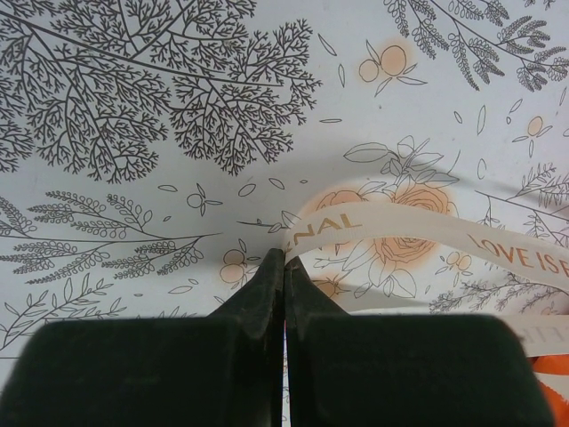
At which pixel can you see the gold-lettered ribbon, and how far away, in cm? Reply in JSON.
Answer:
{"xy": [418, 227], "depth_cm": 16.7}

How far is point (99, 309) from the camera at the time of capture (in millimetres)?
137

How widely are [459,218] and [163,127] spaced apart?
0.15 metres

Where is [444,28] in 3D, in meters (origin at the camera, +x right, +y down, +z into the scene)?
(0.064, -0.073, 0.135)

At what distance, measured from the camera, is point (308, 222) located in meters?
0.15

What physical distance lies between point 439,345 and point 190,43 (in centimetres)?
11.3

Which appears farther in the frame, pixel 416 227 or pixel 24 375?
pixel 416 227

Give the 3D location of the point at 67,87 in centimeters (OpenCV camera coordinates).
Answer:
(-6.5, -3.9, 10.5)

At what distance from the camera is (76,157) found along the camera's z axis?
4.48 inches

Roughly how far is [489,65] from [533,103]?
0.119 feet

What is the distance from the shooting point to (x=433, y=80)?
0.14m

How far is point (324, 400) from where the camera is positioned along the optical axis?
0.03 metres

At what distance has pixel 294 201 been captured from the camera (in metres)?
0.14

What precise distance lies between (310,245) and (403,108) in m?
0.07

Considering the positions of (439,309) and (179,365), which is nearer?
(179,365)

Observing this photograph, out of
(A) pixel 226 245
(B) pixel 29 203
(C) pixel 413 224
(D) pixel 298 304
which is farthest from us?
(C) pixel 413 224

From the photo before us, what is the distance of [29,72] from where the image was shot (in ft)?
0.33

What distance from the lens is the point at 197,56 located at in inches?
4.46
